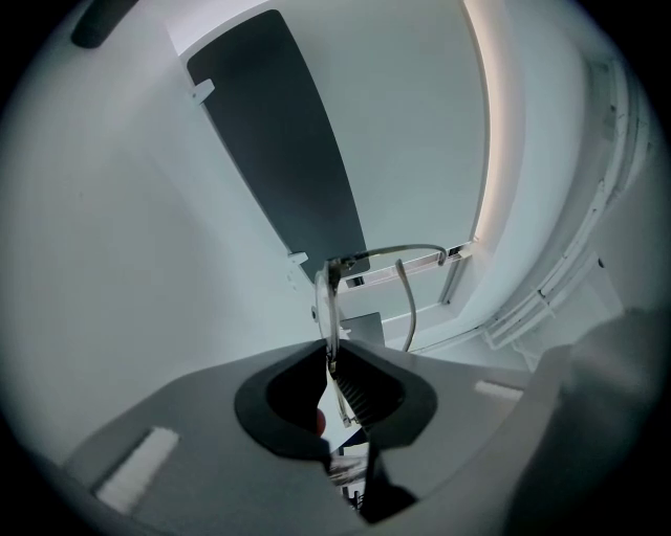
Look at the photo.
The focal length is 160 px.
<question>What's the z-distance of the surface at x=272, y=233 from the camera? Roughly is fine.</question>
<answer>about 0.45 m</answer>
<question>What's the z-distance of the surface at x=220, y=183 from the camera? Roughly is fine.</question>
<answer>about 0.27 m</answer>
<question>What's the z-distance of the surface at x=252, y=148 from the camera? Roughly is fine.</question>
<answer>about 0.30 m</answer>
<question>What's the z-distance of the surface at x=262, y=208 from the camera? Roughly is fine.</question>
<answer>about 0.41 m</answer>
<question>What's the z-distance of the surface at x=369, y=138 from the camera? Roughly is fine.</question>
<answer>about 0.45 m</answer>
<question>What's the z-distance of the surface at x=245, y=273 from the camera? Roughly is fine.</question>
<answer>about 0.30 m</answer>
